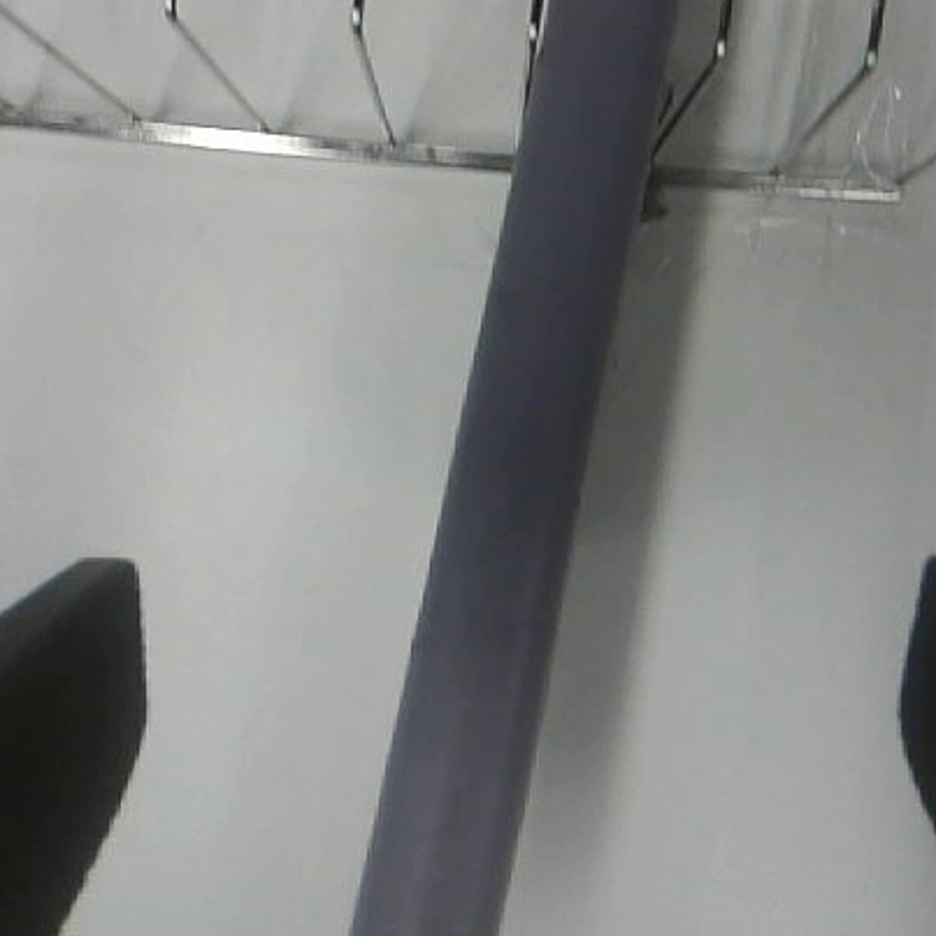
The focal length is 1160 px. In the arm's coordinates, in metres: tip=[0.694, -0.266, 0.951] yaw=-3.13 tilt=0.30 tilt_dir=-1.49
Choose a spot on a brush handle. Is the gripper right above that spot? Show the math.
Brush handle: pixel (549, 379)
Going straight down, the gripper lands at: (523, 453)
Offset right in the picture ~ 0.005 m
Offset up in the picture ~ 0.015 m
Picture right, in the arm's axes = (cos(yaw), sin(yaw)) = (cos(-3.13), sin(-3.13)) = (-1.000, -0.012)
Picture up, in the arm's axes = (-sin(yaw), cos(yaw)) = (0.012, -1.000)
Move = offset right * picture right + offset up * picture up = 0.005 * (-1.000, -0.012) + 0.015 * (0.012, -1.000) = (-0.005, -0.015) m
Target = tip + move = (0.694, -0.266) + (-0.005, -0.015) = (0.689, -0.281) m
Distance to move = sqrt((-0.005)**2 + (-0.015)**2) = 0.016 m
Lined up (within 0.02 m)? 0.016 < 0.02, so yes
